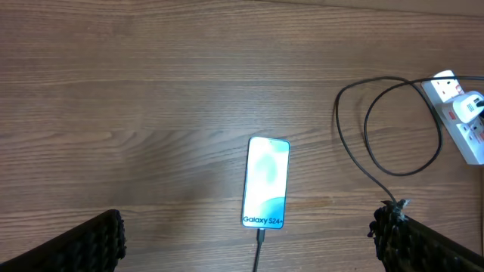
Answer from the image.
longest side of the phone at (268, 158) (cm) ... 16
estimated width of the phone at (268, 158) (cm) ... 8
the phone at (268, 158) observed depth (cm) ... 44
